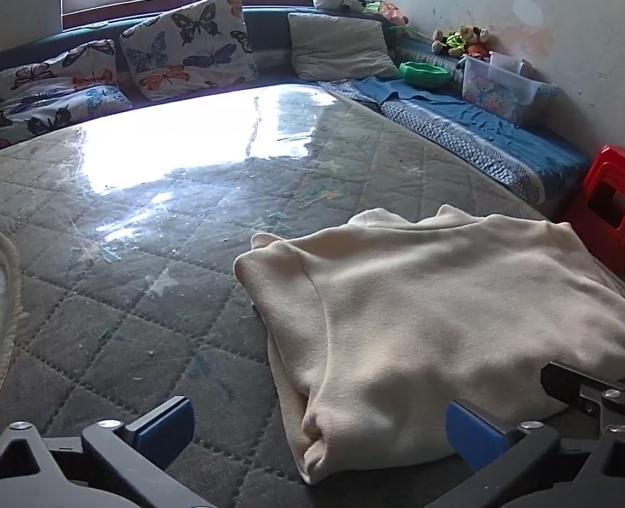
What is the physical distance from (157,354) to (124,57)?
1.872 metres

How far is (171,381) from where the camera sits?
0.613 ft

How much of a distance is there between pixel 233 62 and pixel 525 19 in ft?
5.017

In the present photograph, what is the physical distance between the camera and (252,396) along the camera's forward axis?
18.5cm

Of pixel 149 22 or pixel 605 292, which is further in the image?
pixel 149 22

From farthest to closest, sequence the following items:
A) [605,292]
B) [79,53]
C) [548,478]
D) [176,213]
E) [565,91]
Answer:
[565,91], [79,53], [176,213], [605,292], [548,478]

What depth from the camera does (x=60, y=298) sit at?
0.737 ft

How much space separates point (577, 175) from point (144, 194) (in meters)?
1.689

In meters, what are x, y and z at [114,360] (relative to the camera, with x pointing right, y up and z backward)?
(-0.106, -0.054, -0.192)

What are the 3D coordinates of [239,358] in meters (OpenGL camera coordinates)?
(-0.038, -0.054, -0.203)

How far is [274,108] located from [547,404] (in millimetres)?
477

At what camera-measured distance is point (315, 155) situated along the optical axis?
407mm

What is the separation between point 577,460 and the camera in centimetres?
7.2

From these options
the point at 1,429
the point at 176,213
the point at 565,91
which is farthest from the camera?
the point at 565,91

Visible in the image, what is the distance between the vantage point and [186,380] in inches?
7.44

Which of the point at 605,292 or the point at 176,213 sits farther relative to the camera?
the point at 176,213

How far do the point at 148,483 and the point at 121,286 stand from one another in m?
0.196

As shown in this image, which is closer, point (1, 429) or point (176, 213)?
point (1, 429)

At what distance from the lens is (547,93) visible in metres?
1.615

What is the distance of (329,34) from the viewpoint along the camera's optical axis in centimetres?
201.1

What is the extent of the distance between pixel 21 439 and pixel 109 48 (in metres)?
1.961

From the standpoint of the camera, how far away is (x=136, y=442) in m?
0.089

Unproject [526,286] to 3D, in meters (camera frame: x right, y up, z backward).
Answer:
(0.143, -0.019, -0.243)
